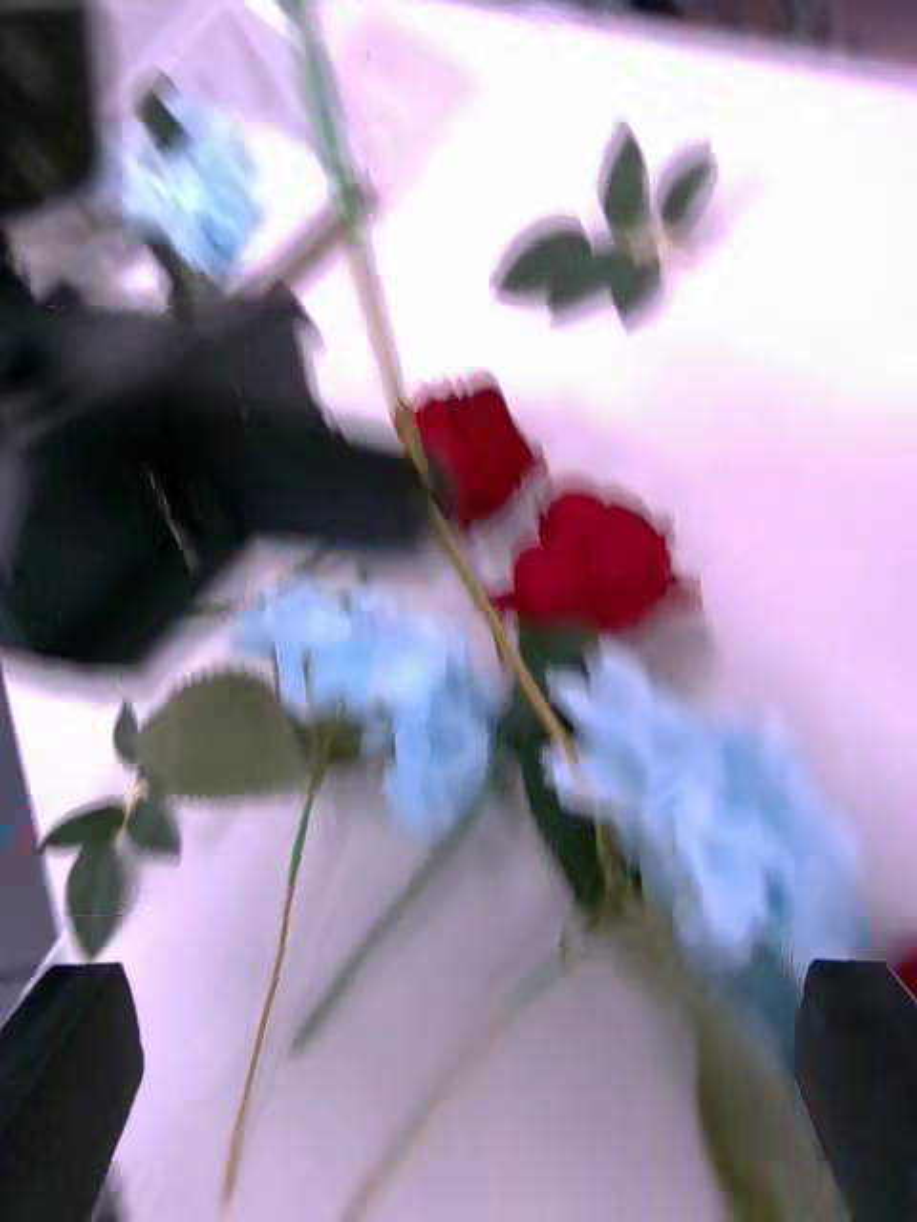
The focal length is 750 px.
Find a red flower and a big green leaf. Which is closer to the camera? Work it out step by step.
Red flower: pixel (482, 455), depth ≈ 38.9 cm
Big green leaf: pixel (96, 888), depth ≈ 49.6 cm
Compare the depths: 38.9 < 49.6
Closer: red flower
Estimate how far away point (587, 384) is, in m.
0.441
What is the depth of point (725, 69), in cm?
47.6
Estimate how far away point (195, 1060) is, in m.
0.406
